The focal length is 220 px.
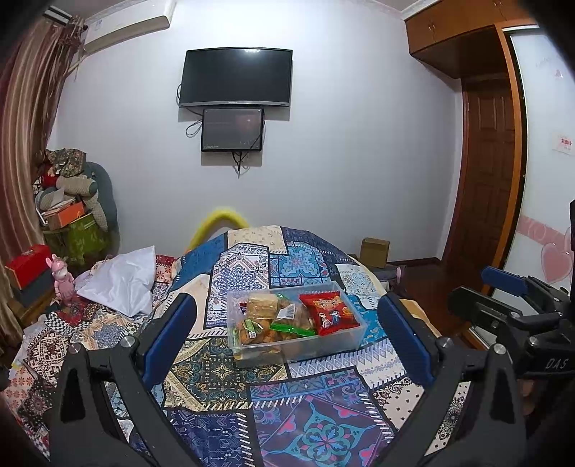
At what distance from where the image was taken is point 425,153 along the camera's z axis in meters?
1.588

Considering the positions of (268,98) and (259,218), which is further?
(259,218)

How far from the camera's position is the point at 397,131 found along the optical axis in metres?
1.485

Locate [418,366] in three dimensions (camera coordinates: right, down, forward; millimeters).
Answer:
(53, 54, 65)

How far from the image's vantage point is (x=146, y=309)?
697 millimetres

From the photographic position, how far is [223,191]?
1445 mm

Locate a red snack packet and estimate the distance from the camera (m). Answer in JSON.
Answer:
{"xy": [329, 312], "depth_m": 0.385}

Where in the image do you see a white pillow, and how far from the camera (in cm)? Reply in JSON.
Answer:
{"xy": [122, 280], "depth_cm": 72.9}

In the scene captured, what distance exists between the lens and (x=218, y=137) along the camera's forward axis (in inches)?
48.78

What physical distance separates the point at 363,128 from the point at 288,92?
61.4 centimetres

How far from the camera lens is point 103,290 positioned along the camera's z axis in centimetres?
66.3

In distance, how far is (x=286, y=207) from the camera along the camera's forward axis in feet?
5.119

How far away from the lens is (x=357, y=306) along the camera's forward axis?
533 millimetres

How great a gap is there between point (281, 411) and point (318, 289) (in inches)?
11.61

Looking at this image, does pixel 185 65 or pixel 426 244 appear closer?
pixel 185 65

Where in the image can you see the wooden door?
[488, 172]

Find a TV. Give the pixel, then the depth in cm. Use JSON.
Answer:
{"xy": [235, 77], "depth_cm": 112.1}

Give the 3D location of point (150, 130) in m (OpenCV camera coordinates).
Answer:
(-0.958, -0.705, 1.194)

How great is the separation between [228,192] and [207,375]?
1.283m

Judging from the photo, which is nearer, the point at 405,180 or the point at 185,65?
the point at 185,65

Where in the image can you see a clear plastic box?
[325, 346]

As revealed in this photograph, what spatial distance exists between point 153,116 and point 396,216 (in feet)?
6.768

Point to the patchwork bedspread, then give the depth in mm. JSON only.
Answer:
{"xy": [287, 406], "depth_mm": 268}
